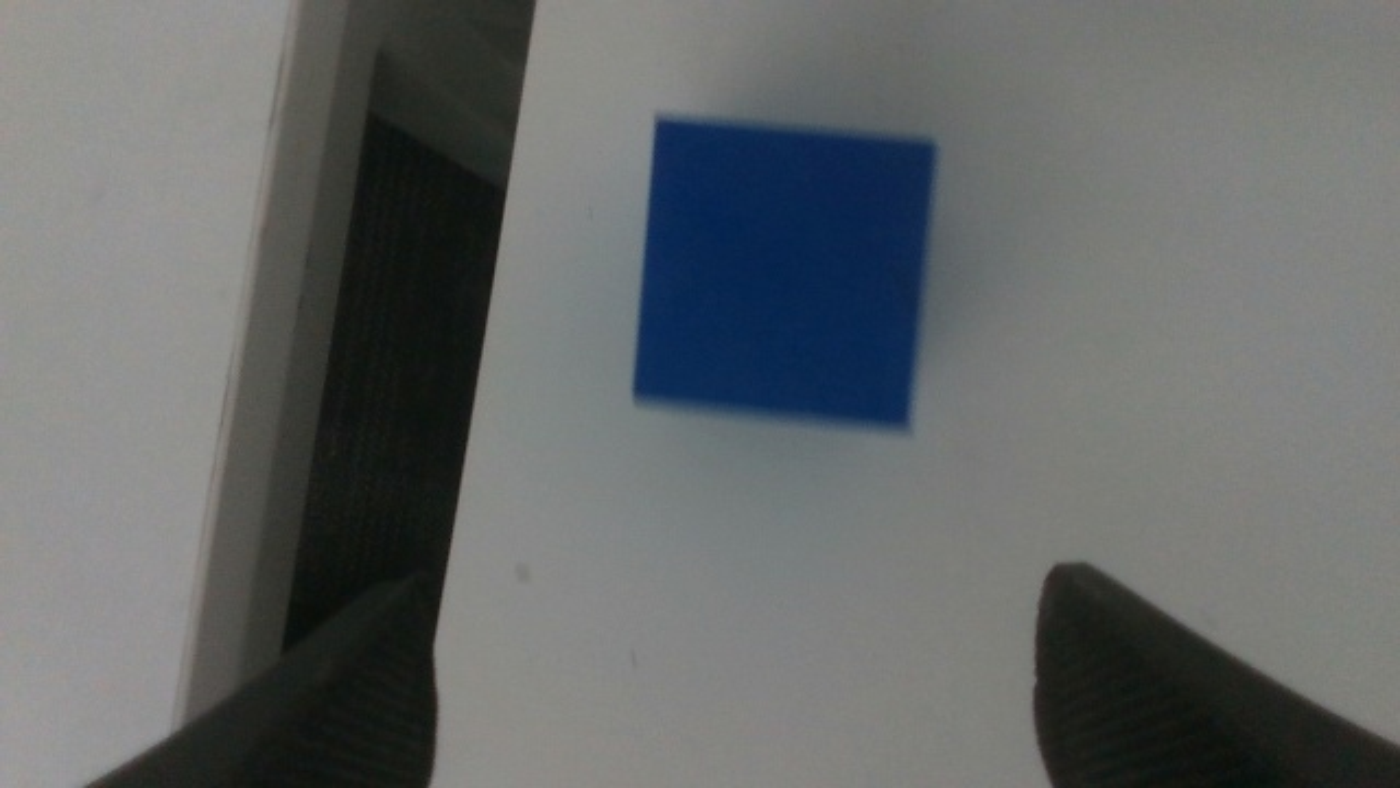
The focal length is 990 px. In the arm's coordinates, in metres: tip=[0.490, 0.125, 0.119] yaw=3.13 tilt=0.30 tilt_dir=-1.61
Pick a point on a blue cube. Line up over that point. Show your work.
Blue cube: pixel (784, 268)
Where the gripper would land: (716, 496)
Gap right in the picture ≈ 0.013 m
Gap up in the picture ≈ 0.049 m
Picture right, in the arm's axes = (cos(yaw), sin(yaw)) = (cos(3.13), sin(3.13)) = (-1.000, 0.012)
Picture up, in the arm's axes = (-sin(yaw), cos(yaw)) = (-0.012, -1.000)
Move = gap right * picture right + gap up * picture up = 0.013 * (-1.000, 0.012) + 0.049 * (-0.012, -1.000) = (-0.014, -0.049) m
Target = tip + move = (0.490, 0.125) + (-0.014, -0.049) = (0.476, 0.076) m
Length of the move = sqrt((-0.014)^2 + (-0.049)^2) = 0.051 m
Already lined up (within 0.02 m)? 0.051 >= 0.02, so no
